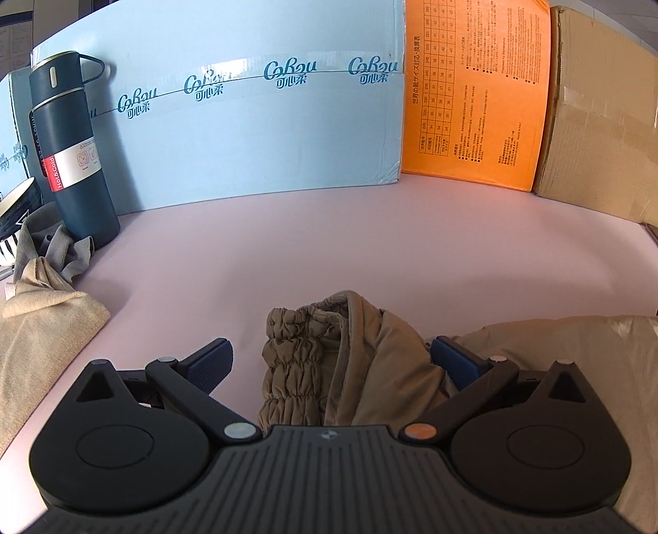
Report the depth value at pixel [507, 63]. 271 millimeters
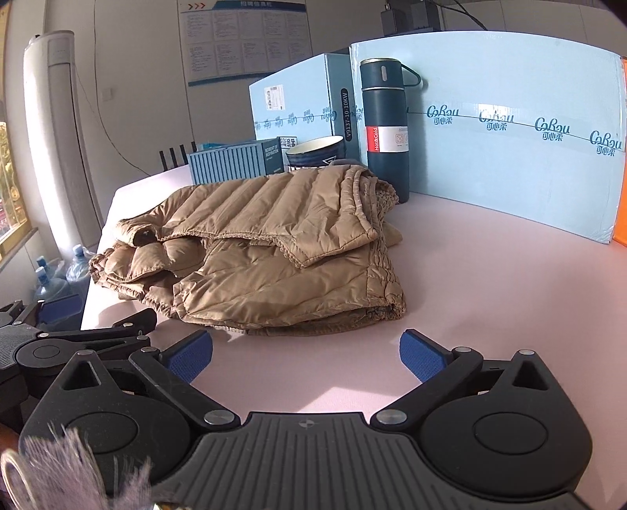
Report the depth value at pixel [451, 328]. 186 millimeters
